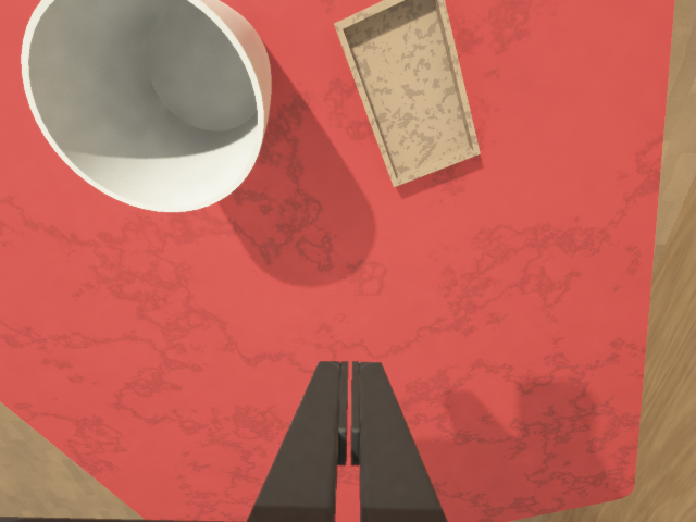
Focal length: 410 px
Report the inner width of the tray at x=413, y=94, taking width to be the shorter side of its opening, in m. 0.038
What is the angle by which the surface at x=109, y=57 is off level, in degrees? 84
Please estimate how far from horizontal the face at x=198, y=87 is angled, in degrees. 0
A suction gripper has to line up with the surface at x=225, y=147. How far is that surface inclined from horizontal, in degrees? 84
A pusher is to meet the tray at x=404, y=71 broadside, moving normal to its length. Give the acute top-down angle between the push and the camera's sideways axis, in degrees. 18
